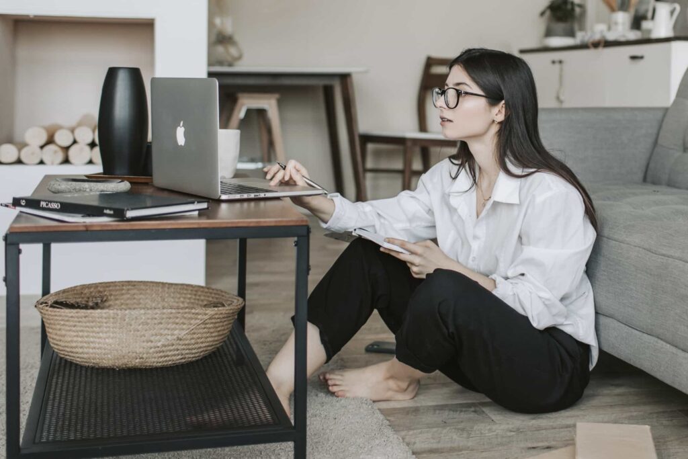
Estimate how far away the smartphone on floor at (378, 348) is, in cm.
227.0
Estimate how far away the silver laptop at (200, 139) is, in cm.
149.1
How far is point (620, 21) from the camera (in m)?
4.691
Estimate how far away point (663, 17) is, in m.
4.410
